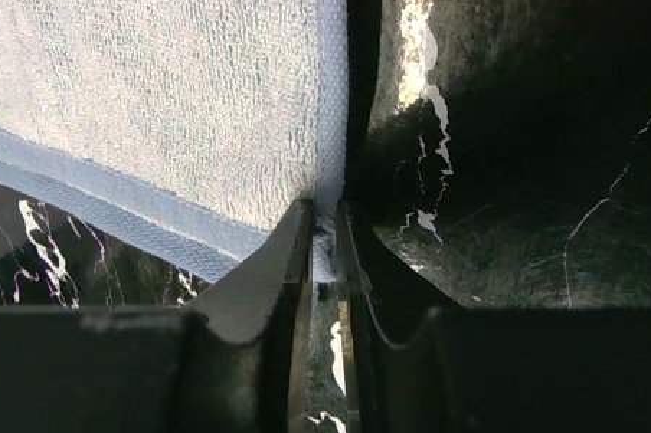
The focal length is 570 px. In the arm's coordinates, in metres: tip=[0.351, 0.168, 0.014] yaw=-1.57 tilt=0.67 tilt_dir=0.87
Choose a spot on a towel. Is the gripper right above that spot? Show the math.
Towel: pixel (104, 7)
Going straight down, the gripper lands at: (323, 213)
Offset right in the image ~ -0.068 m
Offset up in the image ~ 0.048 m
Image right, in the arm's axes = (cos(yaw), sin(yaw)) = (cos(-1.57), sin(-1.57)) = (0.001, -1.000)
Image up, in the arm's axes = (-sin(yaw), cos(yaw)) = (1.000, 0.001)
Move = offset right * image right + offset up * image up = -0.068 * (0.001, -1.000) + 0.048 * (1.000, 0.001) = (0.048, 0.068) m
Goal = tip + move = (0.351, 0.168) + (0.048, 0.068) = (0.399, 0.236) m
Distance to move = sqrt(0.048**2 + 0.068**2) = 0.083 m
Lined up (within 0.02 m)? 0.083 >= 0.02, so no
